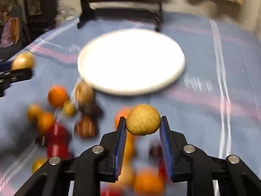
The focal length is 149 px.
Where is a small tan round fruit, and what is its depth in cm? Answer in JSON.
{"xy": [143, 120], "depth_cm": 10.8}
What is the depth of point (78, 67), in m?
0.309
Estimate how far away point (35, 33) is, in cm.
146.9
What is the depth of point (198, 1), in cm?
97.5
